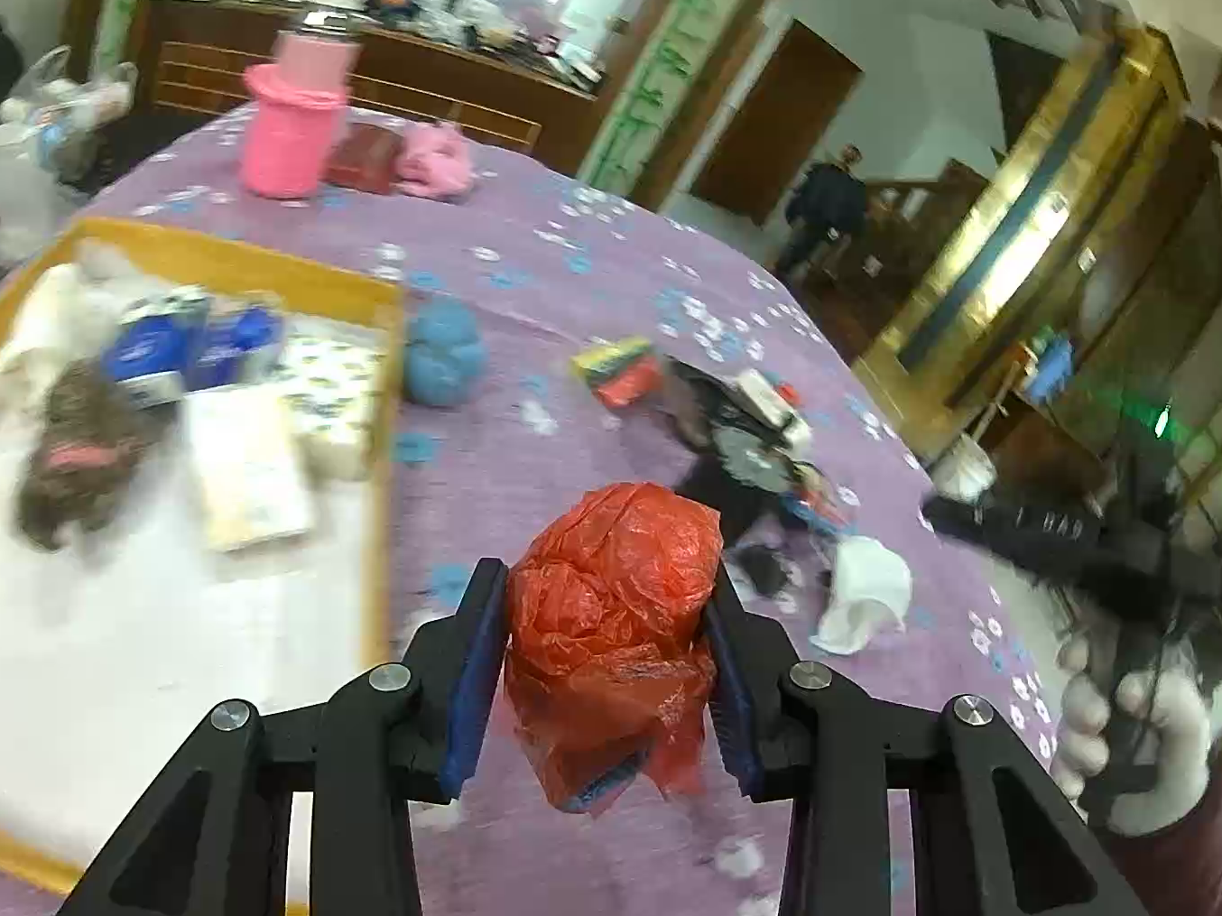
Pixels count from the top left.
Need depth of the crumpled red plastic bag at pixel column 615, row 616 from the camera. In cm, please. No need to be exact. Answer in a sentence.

The depth of the crumpled red plastic bag at pixel column 615, row 616 is 10 cm.

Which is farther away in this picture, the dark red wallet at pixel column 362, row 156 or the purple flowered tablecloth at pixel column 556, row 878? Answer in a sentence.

Between the dark red wallet at pixel column 362, row 156 and the purple flowered tablecloth at pixel column 556, row 878, the greater distance from the camera belongs to the dark red wallet.

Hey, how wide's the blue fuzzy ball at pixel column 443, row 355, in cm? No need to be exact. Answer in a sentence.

The real-world width of the blue fuzzy ball at pixel column 443, row 355 is close to 5 cm.

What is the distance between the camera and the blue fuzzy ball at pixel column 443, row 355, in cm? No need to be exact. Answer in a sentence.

The distance from the camera to the blue fuzzy ball at pixel column 443, row 355 is 30 cm.

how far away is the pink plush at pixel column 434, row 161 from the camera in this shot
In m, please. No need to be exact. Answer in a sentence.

The camera sees the pink plush at pixel column 434, row 161 at a depth of 0.52 m.

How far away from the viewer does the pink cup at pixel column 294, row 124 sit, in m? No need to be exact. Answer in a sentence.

The estimated depth of the pink cup at pixel column 294, row 124 from the camera is 0.36 m.

